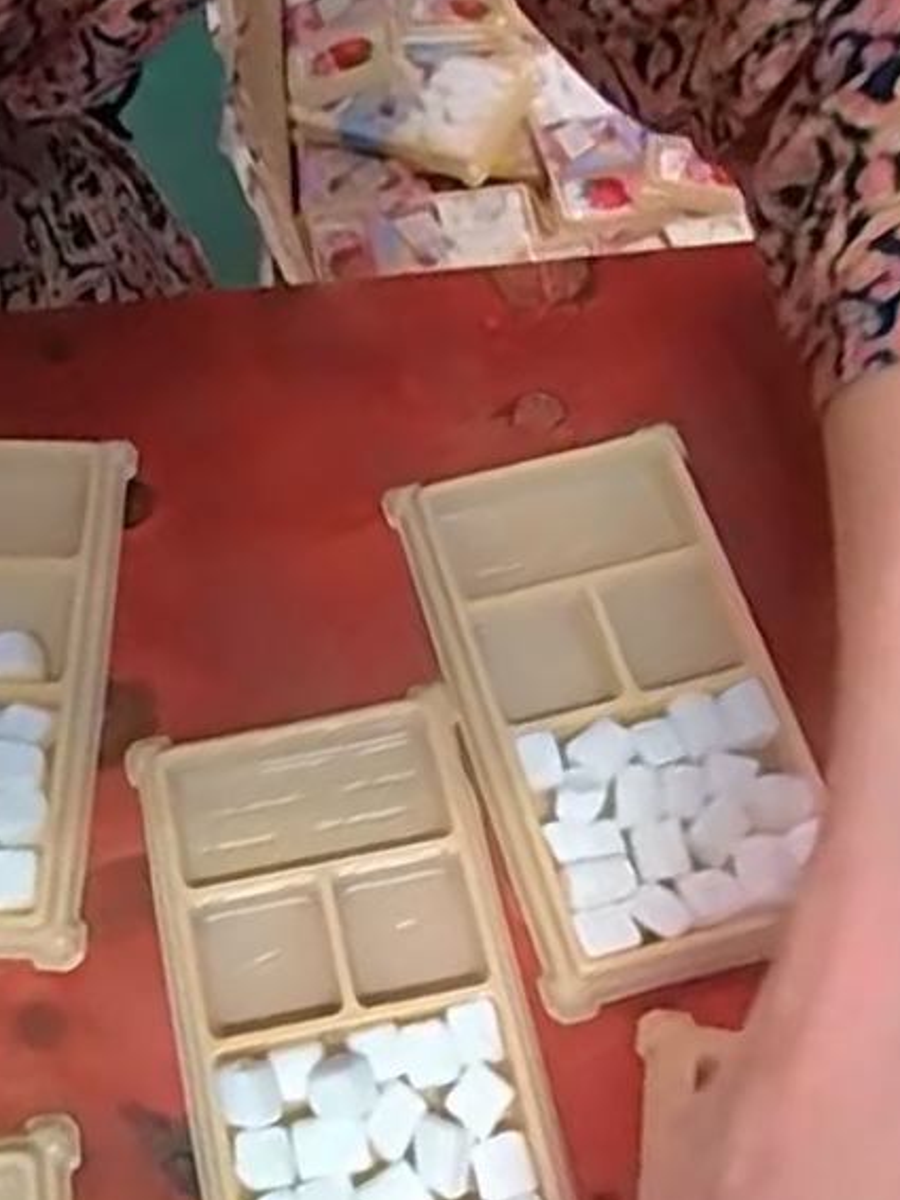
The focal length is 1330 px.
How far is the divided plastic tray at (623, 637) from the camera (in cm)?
32.3
